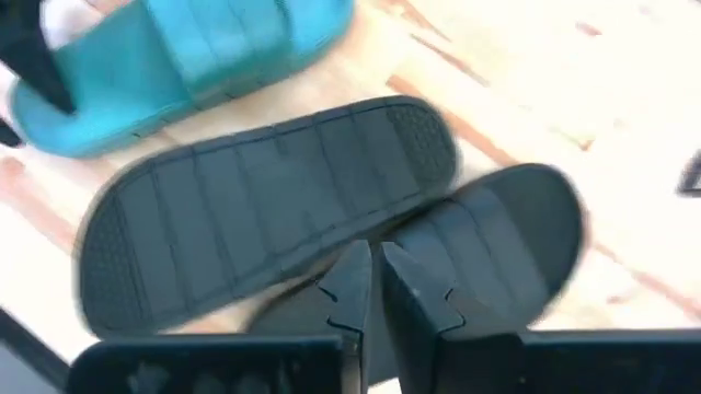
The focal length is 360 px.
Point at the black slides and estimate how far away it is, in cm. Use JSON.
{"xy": [263, 208], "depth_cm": 21.1}
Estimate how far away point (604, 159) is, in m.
0.267
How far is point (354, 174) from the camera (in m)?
0.224
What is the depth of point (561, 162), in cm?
26.9
